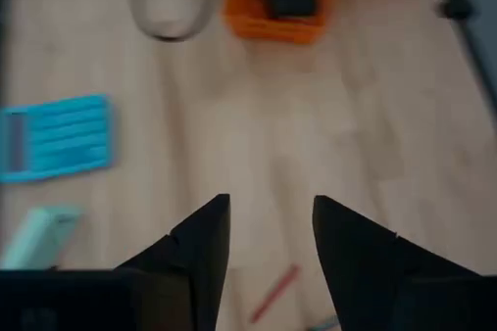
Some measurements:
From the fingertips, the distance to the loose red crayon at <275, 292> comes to 32.7 centimeters.
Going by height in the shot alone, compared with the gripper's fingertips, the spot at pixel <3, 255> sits lower.
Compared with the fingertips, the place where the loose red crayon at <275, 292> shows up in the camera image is lower.
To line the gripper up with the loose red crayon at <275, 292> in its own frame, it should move 2.3 centimeters right and 24.0 centimeters down.
